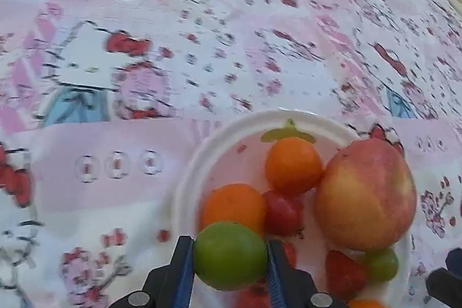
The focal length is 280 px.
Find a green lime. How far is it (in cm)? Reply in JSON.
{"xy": [230, 254], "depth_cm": 10.5}
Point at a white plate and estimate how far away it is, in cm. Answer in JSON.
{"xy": [233, 155], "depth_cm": 20.8}
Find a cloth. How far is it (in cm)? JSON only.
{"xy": [203, 16], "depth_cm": 26.5}
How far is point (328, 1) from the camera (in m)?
0.334
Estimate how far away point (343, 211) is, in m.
0.172
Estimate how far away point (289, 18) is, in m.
0.301
